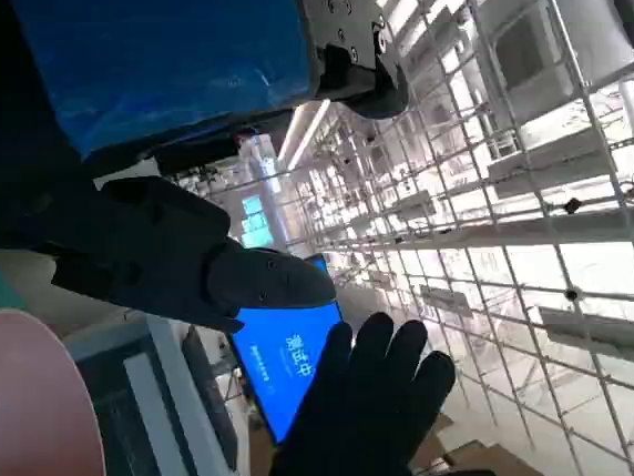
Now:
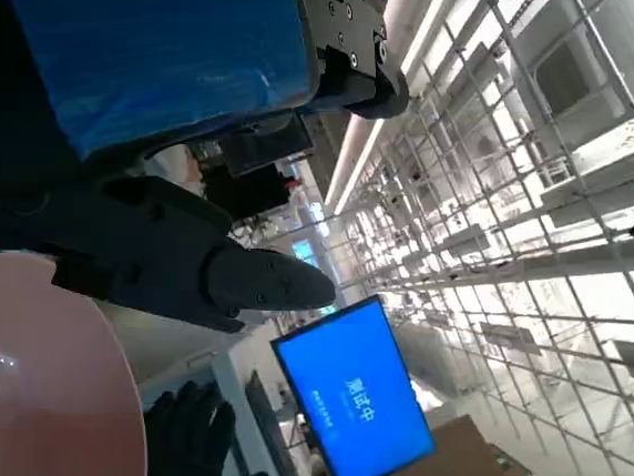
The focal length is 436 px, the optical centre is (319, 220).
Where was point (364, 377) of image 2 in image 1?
[303, 335]
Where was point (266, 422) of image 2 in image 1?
[203, 378]
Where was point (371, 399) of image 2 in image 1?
[309, 356]
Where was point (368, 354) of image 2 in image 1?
[309, 312]
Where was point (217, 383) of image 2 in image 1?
[152, 336]
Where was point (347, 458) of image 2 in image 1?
[282, 411]
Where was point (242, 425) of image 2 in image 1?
[176, 379]
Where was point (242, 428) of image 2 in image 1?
[176, 382]
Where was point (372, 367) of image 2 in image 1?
[313, 325]
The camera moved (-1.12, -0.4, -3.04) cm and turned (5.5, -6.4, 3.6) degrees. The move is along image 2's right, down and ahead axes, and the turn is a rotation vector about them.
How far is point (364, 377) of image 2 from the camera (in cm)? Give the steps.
In image 1: (303, 335)
Lens distortion: small
Corrected for the turn = (303, 335) rotated by (-5.5, 6.4, -3.6) degrees = (361, 381)
Shift in y = 381 - 377 = 4 px, too small to triangulate
Depth ≈ 125.7 cm
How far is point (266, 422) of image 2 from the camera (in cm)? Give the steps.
In image 1: (203, 378)
Lens distortion: small
Corrected for the turn = (203, 378) rotated by (-5.5, 6.4, -3.6) degrees = (262, 429)
Shift in y = 429 - 422 = 7 px, too small to triangulate
Depth ≈ 116.7 cm
